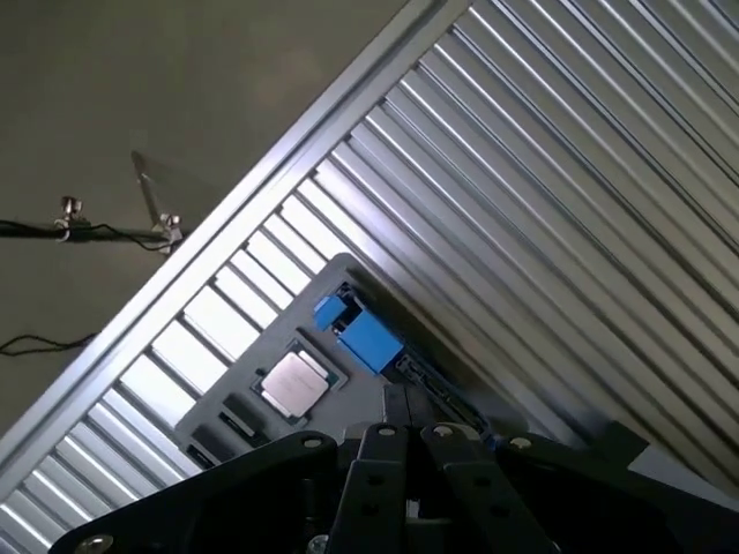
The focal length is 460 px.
> depth from camera for the surface at (278, 31)
In centimeters, please. Tell me briefly.
It's about 117.3 centimetres away.
> depth from camera for the surface at (333, 46)
In centimeters, please. Tell me briefly.
It's about 117.2 centimetres away.
> depth from camera for the surface at (226, 187)
In centimeters, please. Tell me briefly.
It's about 118.3 centimetres away.
> depth from camera for the surface at (274, 83)
In centimeters, please. Tell me briefly.
It's about 117.5 centimetres away.
> depth from camera for the surface at (158, 212)
In centimeters, please. Tell me briefly.
It's about 97.7 centimetres away.
